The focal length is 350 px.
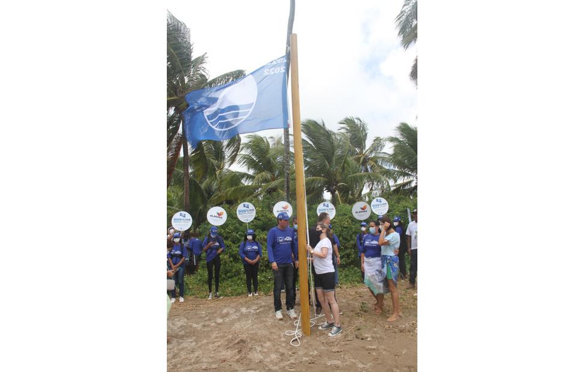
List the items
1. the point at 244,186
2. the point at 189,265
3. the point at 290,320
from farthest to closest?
the point at 244,186 > the point at 189,265 > the point at 290,320

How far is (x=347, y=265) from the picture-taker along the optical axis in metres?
12.2

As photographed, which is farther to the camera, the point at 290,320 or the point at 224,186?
the point at 224,186

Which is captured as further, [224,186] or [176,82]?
[224,186]

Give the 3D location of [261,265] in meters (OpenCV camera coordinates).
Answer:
(-0.98, 2.55, 11.37)

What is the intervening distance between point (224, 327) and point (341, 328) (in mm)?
2238

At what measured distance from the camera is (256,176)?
1861 cm

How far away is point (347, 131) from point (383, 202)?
12968mm

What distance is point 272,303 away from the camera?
8211 millimetres

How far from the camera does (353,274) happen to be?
37.5 ft

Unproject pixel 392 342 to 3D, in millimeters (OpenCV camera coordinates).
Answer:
(1589, 2474, 5565)

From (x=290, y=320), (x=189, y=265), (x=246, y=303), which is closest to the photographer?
(x=290, y=320)

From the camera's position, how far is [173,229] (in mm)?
10542

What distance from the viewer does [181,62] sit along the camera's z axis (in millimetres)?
13324

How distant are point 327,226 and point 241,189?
11.4 meters

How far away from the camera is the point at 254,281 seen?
9196 mm

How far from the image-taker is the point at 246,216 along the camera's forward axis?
30.7ft

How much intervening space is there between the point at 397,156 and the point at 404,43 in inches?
258

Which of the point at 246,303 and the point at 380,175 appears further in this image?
the point at 380,175

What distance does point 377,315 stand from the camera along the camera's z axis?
6.80 meters

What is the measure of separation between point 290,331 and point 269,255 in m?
1.43

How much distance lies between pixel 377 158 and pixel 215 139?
1612cm

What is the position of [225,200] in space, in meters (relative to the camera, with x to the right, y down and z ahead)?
(-3.29, 0.71, 17.55)
